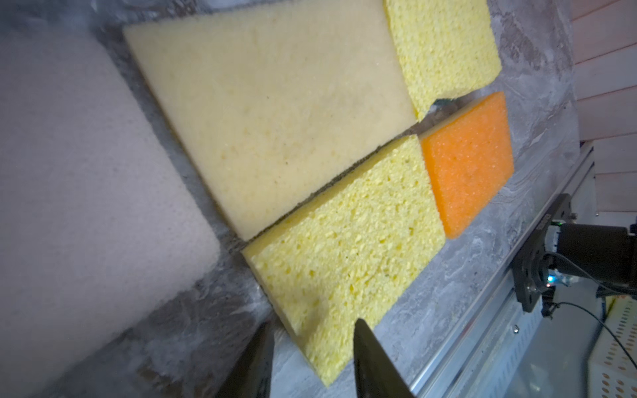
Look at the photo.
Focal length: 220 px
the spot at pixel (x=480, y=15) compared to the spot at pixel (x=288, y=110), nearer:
The spot at pixel (x=288, y=110)
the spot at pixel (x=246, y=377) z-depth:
6 centimetres
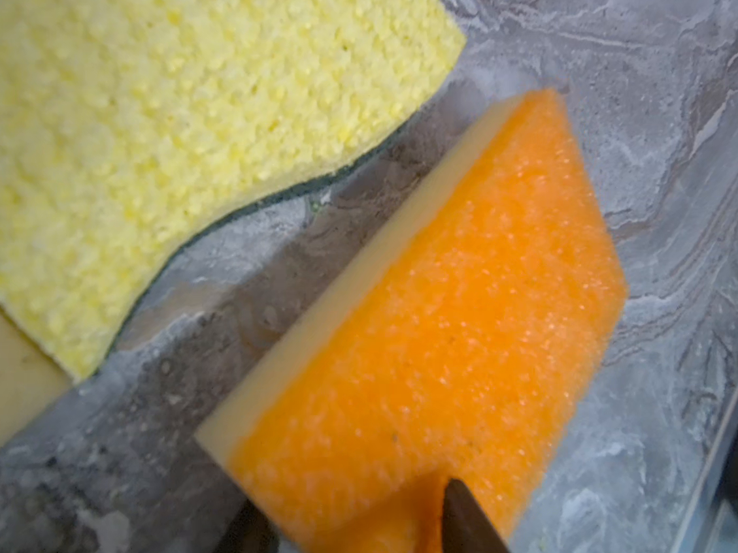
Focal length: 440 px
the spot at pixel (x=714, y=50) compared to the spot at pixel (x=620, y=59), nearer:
The spot at pixel (x=620, y=59)
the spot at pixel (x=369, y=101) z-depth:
9 centimetres
